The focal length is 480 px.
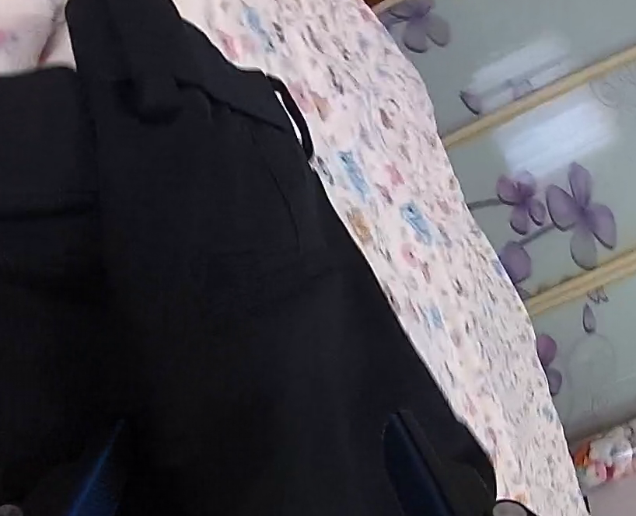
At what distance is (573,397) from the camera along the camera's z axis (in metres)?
2.115

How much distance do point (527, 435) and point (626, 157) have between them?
1629 millimetres

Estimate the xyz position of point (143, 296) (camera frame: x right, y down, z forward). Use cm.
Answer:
(-4.7, 1.0, 12.4)

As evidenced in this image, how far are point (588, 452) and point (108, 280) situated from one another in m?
2.389

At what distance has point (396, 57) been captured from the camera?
2.922ft

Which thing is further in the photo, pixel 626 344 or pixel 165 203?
pixel 626 344

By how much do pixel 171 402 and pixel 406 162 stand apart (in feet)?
1.965

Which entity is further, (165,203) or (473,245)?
(473,245)

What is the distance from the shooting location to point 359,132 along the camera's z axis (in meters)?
0.511

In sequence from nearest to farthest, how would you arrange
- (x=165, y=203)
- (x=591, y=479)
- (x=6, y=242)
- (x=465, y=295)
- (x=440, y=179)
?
(x=6, y=242) < (x=165, y=203) < (x=465, y=295) < (x=440, y=179) < (x=591, y=479)

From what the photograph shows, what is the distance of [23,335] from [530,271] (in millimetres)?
2287

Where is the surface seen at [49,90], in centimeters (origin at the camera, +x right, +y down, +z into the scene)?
(-8.2, -5.5, 12.6)

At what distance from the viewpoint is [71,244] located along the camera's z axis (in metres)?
0.119

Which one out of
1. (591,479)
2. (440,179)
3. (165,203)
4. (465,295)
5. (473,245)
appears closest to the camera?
(165,203)

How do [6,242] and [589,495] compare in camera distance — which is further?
[589,495]

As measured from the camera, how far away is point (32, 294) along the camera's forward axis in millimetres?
108

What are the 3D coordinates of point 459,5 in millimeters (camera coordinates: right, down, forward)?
(711, -1230, 2022)

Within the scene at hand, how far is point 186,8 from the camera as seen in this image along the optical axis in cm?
27.5

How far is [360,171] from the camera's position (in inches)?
18.36

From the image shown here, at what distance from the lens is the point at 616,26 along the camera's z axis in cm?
175.3

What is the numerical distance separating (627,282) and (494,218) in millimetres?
738

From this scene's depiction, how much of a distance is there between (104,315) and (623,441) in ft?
7.910

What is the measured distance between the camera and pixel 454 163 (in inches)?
85.14
